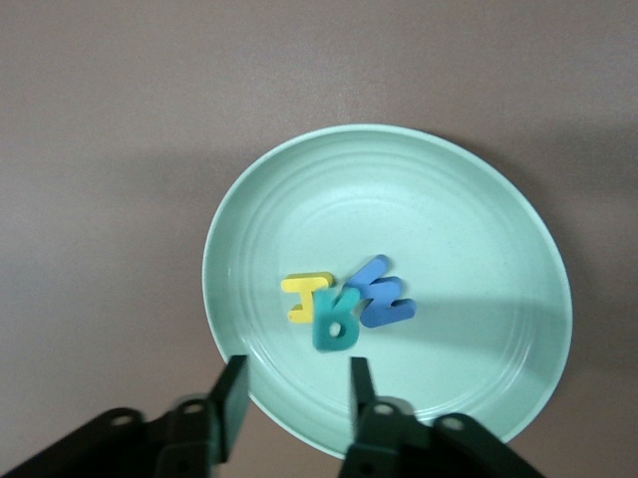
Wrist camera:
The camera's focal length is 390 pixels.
In the camera picture, the vertical way to aim at the blue letter at x=380, y=295 is up.
The gripper-frame move from the fingertips to the yellow letter at x=305, y=296 is 0.000 metres right, 0.024 metres up and 0.073 metres forward.
Measured against the claw, the teal letter at x=336, y=325 lies right.
